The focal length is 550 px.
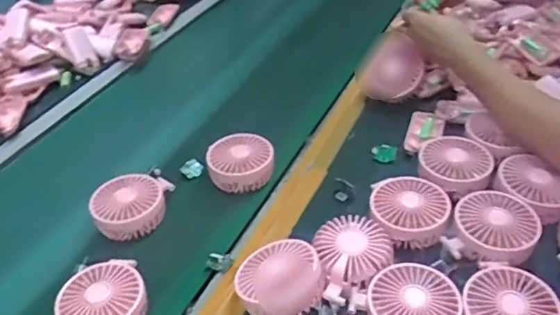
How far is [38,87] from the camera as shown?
0.97 m

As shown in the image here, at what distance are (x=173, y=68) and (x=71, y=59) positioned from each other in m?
0.54

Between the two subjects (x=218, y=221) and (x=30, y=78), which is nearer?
(x=218, y=221)

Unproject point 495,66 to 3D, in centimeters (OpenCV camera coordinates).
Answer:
(28.5, -12.1, 73.1)

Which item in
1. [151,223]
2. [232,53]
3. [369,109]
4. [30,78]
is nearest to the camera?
[151,223]

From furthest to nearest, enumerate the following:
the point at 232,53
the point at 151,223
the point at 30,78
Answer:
the point at 232,53 > the point at 30,78 > the point at 151,223

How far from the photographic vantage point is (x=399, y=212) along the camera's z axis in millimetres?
591

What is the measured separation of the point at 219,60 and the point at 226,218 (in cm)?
86.3

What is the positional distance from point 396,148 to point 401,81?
280 mm

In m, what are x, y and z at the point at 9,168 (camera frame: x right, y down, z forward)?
(-0.412, 0.017, 0.838)

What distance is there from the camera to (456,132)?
727 millimetres

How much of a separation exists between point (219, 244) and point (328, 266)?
0.17m

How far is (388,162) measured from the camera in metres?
0.75

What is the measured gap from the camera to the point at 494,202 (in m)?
0.62

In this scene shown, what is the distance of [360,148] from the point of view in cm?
74.9

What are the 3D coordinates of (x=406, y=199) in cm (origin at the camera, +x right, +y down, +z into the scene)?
(13.8, 4.6, 60.4)

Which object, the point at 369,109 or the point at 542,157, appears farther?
the point at 369,109

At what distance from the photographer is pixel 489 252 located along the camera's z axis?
0.57 meters

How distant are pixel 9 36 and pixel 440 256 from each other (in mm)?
865

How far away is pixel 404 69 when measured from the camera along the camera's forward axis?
3.061 feet

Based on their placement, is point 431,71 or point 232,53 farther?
point 232,53

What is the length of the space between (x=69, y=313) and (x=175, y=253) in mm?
152

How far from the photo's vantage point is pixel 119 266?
1.948 feet
